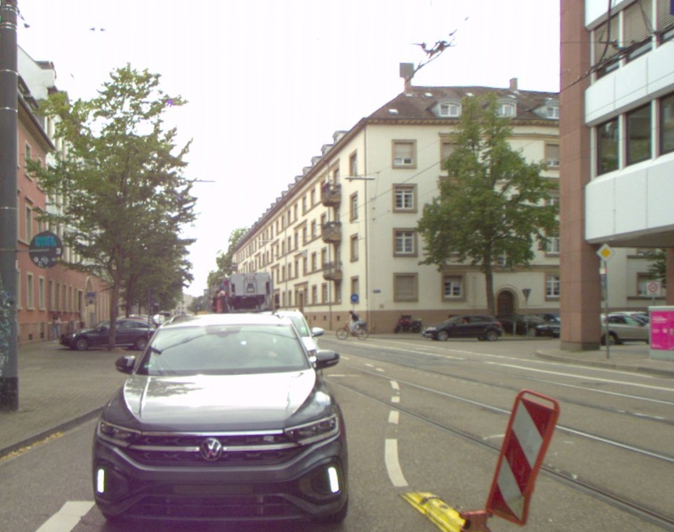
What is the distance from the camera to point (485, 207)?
115 ft

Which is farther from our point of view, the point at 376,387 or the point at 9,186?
the point at 376,387

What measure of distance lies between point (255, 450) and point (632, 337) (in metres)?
28.0

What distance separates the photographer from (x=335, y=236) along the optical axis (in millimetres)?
46655

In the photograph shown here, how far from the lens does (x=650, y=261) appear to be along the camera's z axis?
49.3 meters

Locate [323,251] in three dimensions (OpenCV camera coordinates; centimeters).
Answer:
(-188, -128, 5245)

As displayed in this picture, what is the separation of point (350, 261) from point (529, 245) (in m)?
13.5

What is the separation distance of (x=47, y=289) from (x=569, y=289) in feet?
81.9

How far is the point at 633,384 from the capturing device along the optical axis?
1436cm

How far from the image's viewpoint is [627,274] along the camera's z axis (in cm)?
4800

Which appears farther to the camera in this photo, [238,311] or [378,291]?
[378,291]

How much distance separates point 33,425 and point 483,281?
38692 millimetres

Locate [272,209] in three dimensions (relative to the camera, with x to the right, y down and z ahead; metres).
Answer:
(-9.20, -7.36, 73.45)

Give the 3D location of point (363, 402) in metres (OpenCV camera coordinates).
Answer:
(0.37, 2.48, 10.21)

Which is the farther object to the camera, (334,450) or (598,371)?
(598,371)

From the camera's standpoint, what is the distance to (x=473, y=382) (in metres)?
13.6

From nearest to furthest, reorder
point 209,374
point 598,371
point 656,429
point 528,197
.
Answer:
point 209,374, point 656,429, point 598,371, point 528,197

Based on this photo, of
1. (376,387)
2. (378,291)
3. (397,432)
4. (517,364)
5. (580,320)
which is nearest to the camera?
(397,432)

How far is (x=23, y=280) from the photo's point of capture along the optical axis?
2325 centimetres

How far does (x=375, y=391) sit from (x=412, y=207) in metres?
31.8

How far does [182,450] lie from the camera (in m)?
3.13

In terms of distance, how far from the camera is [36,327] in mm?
25383

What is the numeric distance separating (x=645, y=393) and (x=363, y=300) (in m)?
29.9
